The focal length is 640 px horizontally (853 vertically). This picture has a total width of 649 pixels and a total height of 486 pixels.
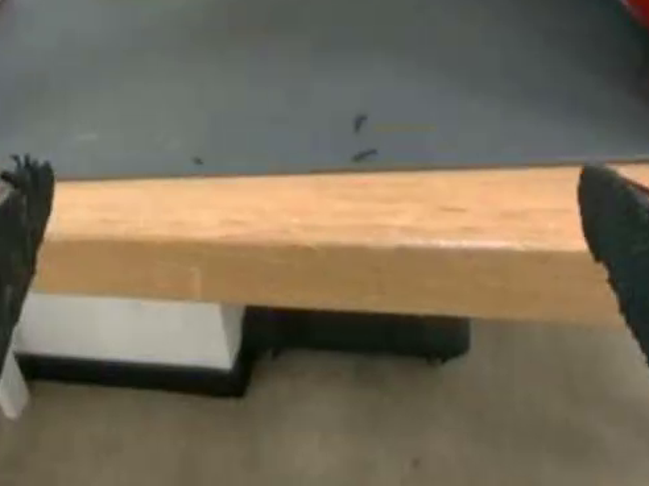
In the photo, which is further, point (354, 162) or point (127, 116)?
point (127, 116)

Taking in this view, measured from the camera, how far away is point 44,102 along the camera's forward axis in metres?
0.338

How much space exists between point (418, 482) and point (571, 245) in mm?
976

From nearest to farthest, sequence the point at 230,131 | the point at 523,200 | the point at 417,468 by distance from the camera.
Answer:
the point at 523,200, the point at 230,131, the point at 417,468

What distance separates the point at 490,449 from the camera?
45.87 inches

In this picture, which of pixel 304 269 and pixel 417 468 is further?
pixel 417 468

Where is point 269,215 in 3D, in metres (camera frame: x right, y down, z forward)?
(-0.021, -0.008, 0.238)

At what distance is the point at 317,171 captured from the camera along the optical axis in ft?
0.840

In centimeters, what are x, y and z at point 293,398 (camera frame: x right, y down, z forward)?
(-6.3, 22.2, 125.0)

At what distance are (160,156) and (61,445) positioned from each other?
107.3 centimetres

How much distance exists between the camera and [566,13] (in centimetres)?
32.5

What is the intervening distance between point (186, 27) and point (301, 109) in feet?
0.429

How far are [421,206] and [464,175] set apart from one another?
0.022 metres

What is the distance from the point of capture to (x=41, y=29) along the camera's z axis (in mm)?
414

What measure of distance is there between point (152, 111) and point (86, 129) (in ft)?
0.110

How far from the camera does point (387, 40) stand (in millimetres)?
332

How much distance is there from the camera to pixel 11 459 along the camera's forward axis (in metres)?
1.199

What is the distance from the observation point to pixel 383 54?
320 mm

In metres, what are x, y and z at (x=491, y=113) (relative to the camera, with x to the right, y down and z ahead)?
(0.068, -0.041, 0.269)

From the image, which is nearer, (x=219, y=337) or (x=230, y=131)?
(x=230, y=131)

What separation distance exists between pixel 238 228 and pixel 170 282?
3.2 cm

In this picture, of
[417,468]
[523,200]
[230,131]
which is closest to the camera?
[523,200]

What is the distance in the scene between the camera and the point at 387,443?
3.876ft
